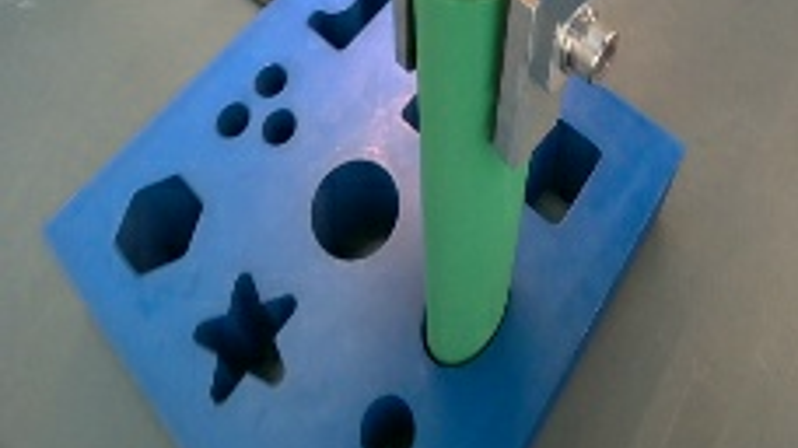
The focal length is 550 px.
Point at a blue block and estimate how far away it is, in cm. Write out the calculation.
Pixel: (253, 260)
Edge pixels: (134, 140), (540, 420)
Size in the image = √((540 − 134)² + (420 − 140)²) = 493 px
Real size ≈ 23.2 cm
Depth = focal length × real size ÷ size in the image = 550 × 23.2 ÷ 493 = 25.9 cm
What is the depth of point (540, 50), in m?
0.119
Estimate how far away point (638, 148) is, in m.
0.272
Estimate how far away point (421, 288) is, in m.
0.246
